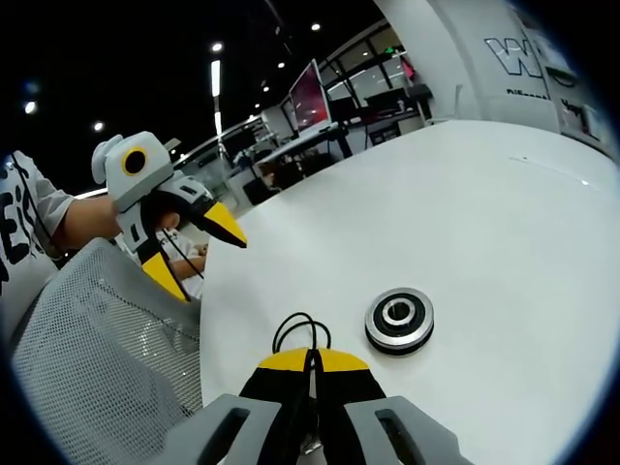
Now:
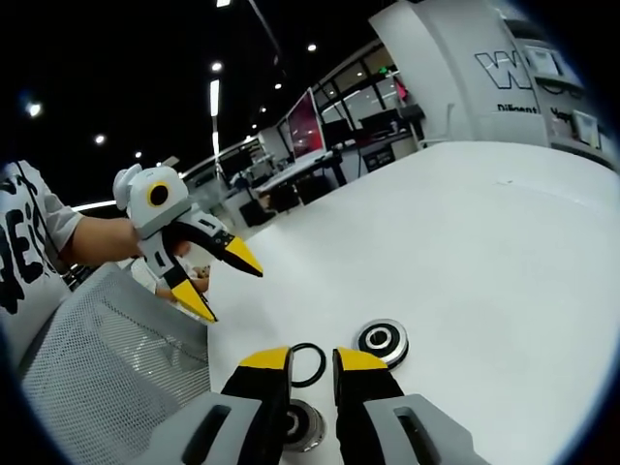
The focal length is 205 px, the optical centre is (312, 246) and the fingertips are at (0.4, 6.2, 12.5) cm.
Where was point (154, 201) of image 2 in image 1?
[130, 168]
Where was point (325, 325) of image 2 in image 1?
[332, 300]
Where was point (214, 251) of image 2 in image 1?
[195, 220]
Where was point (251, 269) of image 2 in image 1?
[233, 239]
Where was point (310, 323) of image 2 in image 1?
[314, 297]
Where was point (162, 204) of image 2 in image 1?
[139, 172]
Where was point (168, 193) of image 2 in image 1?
[145, 159]
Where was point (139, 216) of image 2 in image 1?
[115, 187]
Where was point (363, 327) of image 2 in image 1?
[378, 299]
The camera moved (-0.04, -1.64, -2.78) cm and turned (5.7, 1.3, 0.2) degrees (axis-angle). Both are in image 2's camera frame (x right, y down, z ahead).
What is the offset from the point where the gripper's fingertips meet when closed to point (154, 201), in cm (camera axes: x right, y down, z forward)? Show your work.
Match in image 1: (130, 168)
Lens distortion: too large to triangulate
Depth by eye ≈ 16.4 cm
Right of the camera ≈ -16.4 cm
Down from the camera ≈ -4.8 cm
From the fingertips = (right, down, depth) - fingertips = (-16.4, -4.8, 16.4) - (0.4, 6.2, 12.5) = (-16.8, -11.0, 3.9) cm
Would closing now pinch that exact spot? no
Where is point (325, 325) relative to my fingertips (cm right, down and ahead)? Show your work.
Match in image 1: (332, 300)
Lens distortion: small
With the camera's turn undone = (332, 300) rotated by (-5.7, -1.3, -0.2) degrees = (328, 322)
Parallax in x = 328 - 325 = 3 px, too small to triangulate
Depth by eye ≈ 19.0 cm
Right of the camera ≈ 1.4 cm
Down from the camera ≈ 7.7 cm
From the fingertips = (right, down, depth) - fingertips = (1.4, 7.7, 19.0) - (0.4, 6.2, 12.5) = (1.0, 1.5, 6.5) cm
Would closing now pinch that exact spot? no
